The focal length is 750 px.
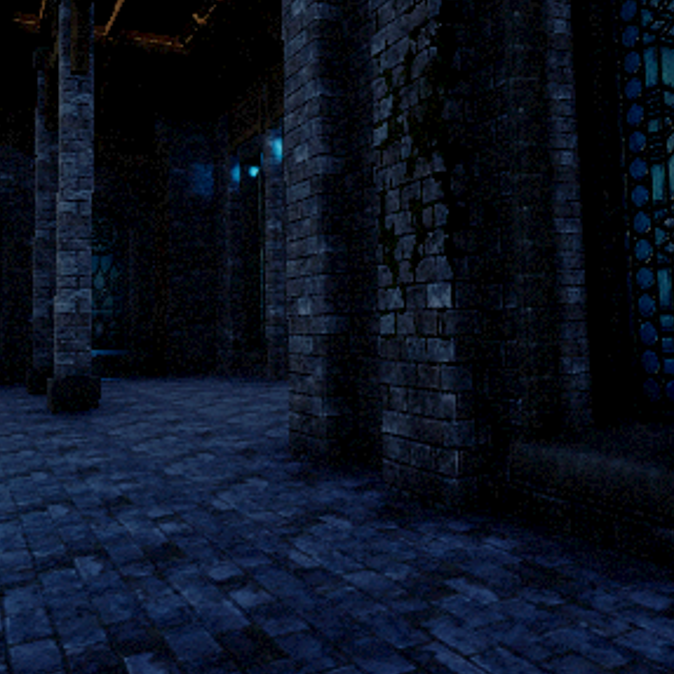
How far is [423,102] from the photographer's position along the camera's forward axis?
5.19 metres

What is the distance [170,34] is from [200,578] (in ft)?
59.4

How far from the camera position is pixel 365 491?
231 inches

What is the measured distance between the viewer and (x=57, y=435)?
972cm

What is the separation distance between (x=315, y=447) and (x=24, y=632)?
378 cm

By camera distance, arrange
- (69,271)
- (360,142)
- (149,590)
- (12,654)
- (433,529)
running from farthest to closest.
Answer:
(69,271)
(360,142)
(433,529)
(149,590)
(12,654)

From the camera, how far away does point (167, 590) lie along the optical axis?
155 inches

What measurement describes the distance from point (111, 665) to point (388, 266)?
3.41 m

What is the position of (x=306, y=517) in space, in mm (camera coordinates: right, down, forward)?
(-178, 1161, 5190)

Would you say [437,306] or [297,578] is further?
[437,306]

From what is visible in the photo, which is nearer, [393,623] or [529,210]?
[393,623]

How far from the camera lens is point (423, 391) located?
5.36 metres

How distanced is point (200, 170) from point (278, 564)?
1833cm

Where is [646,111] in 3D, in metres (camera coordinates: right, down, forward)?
(1.88, -1.37, 4.28)

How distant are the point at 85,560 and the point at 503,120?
368cm

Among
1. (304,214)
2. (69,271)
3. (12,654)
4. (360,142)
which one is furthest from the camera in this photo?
(69,271)

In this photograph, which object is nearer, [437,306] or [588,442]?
[588,442]

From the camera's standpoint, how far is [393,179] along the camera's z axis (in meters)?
5.62

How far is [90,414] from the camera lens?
1192 cm

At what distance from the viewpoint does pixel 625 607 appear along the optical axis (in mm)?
3382

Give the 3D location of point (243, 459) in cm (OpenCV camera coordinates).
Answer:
(-87, 112, 751)

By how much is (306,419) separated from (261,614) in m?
3.75

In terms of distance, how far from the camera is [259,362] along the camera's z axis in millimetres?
18318
